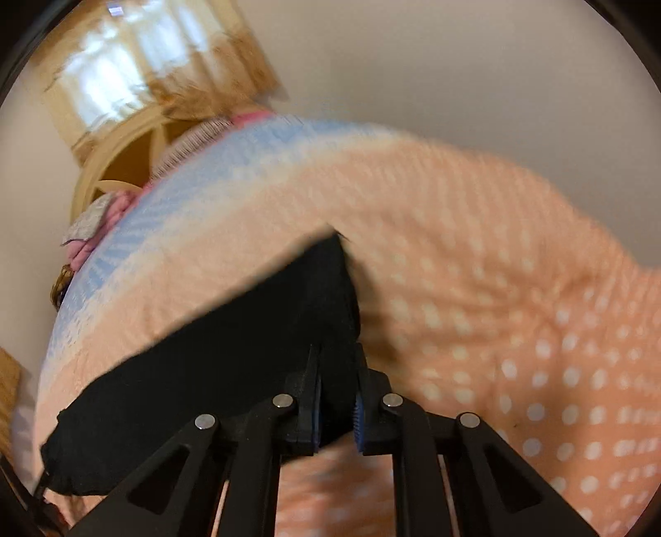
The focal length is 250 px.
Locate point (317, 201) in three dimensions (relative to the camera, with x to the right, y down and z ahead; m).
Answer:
(-0.017, -0.095, 0.279)

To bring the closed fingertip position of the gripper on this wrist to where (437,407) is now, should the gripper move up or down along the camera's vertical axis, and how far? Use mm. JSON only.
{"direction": "down", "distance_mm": 24}

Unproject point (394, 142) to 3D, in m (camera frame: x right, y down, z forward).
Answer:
(0.096, -0.219, 0.339)

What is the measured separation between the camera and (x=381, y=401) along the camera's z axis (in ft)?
0.246

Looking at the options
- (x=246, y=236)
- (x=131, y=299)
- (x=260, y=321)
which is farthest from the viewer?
(x=131, y=299)

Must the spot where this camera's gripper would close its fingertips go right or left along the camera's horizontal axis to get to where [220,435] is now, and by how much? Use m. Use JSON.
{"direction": "left", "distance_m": 0.035}

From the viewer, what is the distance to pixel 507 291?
135mm

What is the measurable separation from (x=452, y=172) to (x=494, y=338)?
0.653 feet

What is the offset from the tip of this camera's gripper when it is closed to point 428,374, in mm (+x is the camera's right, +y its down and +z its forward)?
(50, 10, -7)

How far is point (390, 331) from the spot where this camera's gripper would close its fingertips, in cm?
3.7

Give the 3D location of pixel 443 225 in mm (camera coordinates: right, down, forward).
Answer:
(90, -48, 190)

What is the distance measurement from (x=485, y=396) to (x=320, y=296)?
0.117 metres

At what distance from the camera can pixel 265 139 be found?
2.023 ft

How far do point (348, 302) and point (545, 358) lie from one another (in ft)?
0.415

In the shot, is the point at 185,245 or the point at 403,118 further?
the point at 403,118

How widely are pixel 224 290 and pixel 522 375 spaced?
0.253 m

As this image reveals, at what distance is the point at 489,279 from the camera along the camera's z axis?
0.475 ft

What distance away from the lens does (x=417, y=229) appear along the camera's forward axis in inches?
7.71

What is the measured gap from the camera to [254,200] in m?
0.357

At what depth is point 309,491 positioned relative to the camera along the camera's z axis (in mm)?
96

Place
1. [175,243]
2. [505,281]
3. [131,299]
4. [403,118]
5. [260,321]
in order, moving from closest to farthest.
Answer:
1. [505,281]
2. [260,321]
3. [131,299]
4. [175,243]
5. [403,118]

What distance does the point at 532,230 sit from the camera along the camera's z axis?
15.6cm

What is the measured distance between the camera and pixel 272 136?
0.617 metres

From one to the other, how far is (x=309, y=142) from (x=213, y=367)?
0.447 m

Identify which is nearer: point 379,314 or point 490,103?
point 379,314

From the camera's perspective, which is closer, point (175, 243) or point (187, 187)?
point (175, 243)

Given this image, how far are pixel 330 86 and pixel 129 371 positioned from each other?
6.500 ft
